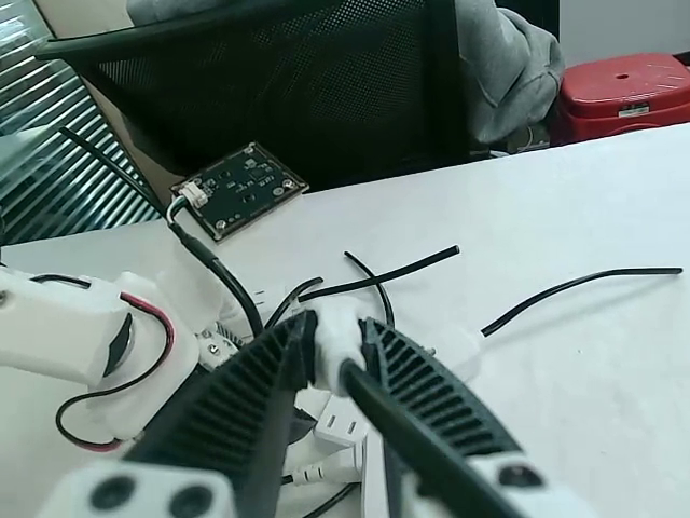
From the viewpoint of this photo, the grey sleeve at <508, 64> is 542 mm away.
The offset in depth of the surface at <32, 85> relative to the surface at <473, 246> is 439 mm.
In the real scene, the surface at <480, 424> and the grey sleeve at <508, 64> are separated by 536 mm, point to point.
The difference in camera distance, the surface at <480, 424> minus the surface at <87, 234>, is -479 mm.
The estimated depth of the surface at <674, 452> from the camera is 221 mm.
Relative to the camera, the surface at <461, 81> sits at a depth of 552 mm.
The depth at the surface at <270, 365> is 108 mm.
